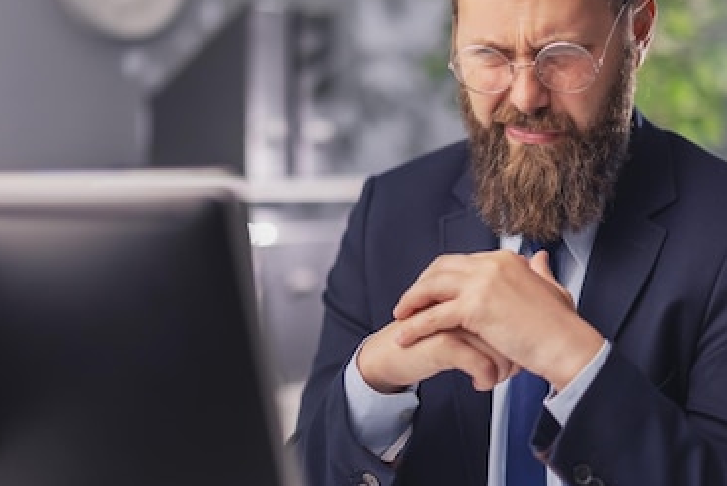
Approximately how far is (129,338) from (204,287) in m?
0.07

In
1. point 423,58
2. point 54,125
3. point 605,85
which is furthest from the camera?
point 423,58

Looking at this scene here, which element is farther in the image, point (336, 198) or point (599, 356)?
point (336, 198)

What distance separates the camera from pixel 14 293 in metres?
0.92

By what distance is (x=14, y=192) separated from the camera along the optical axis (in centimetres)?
91

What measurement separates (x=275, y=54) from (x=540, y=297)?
2079 millimetres

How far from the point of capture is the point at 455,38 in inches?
59.8

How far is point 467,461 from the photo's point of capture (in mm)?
1528

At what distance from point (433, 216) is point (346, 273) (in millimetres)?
123

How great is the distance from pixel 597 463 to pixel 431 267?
0.77ft

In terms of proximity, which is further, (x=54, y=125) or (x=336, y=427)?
(x=54, y=125)

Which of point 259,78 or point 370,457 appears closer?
point 370,457

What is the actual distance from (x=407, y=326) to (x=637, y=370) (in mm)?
215

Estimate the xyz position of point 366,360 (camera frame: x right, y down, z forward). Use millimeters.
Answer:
(3, 114, 1366)

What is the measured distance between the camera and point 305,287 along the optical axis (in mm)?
3181

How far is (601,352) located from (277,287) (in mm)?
1854

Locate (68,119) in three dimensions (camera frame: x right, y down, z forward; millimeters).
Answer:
(-657, -275, 3172)

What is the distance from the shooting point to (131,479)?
906mm

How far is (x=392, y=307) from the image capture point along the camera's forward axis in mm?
1610

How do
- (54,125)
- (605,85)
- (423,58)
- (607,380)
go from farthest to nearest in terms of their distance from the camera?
(423,58), (54,125), (605,85), (607,380)

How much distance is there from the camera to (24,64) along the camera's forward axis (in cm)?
309

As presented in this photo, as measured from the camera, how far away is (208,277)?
0.83 m

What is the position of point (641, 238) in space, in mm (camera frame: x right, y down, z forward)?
(298, -5, 1507)
